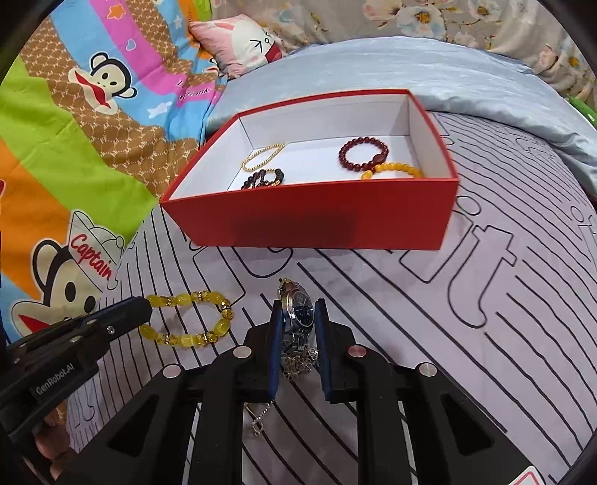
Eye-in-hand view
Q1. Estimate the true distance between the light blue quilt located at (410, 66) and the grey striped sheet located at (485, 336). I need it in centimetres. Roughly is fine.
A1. 56 centimeters.

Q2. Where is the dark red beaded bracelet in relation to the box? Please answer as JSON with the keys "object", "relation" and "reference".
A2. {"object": "dark red beaded bracelet", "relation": "in", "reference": "box"}

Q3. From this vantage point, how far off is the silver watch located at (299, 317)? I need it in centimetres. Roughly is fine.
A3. 12 centimeters.

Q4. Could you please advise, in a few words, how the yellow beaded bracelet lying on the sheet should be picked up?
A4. Gently, by its beaded band.

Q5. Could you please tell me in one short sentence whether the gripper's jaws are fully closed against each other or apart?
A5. The gripper's jaws are slightly apart, so it is partly open.

